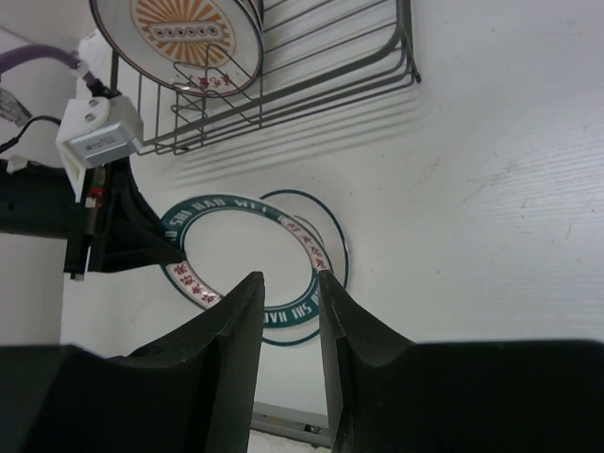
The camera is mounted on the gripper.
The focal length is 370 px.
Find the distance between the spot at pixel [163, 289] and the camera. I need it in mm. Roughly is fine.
575 millimeters

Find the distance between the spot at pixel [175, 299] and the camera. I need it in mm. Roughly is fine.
557 millimeters

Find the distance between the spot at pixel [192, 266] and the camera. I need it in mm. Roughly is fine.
383 millimeters

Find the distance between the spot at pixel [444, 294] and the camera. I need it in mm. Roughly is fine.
346 millimeters

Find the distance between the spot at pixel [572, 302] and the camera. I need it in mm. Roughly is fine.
292 millimeters

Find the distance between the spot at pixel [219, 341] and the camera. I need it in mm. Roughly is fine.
80 millimeters

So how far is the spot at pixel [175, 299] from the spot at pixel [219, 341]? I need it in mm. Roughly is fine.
514 millimeters

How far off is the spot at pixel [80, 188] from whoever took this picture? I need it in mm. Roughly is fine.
267 millimeters

